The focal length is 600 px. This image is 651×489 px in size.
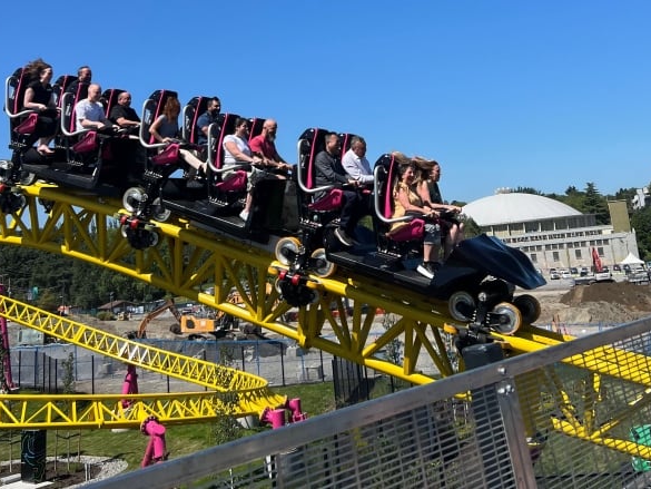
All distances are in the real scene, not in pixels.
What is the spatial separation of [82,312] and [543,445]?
64706 millimetres

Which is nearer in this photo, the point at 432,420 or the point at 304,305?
the point at 432,420

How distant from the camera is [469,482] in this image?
1.73m

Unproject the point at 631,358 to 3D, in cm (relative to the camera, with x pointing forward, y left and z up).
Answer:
(249, -130, -48)

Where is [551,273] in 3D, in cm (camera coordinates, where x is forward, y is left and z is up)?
(6088, -2332, -299)

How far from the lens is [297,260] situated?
5658 mm

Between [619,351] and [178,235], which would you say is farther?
[178,235]

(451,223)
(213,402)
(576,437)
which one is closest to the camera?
(576,437)

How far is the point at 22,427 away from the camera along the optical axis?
8432 millimetres

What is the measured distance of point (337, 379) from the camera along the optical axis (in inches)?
532

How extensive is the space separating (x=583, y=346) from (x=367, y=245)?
3402 millimetres

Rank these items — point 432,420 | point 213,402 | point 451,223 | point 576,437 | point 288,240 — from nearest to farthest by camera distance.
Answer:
point 432,420 < point 576,437 < point 451,223 < point 288,240 < point 213,402

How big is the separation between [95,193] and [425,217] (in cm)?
421

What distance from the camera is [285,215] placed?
6.05m

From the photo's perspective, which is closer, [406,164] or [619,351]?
[619,351]

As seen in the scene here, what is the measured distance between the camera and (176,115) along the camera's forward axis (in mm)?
6895

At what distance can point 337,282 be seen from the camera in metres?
5.46

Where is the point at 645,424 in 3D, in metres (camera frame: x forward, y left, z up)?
(2.35, -1.28, -0.72)

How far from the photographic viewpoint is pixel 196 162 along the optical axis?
6.46 meters

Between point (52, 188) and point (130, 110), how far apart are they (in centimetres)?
143

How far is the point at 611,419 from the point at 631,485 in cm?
24

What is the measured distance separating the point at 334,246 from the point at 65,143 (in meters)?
4.32

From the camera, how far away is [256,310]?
6563 mm
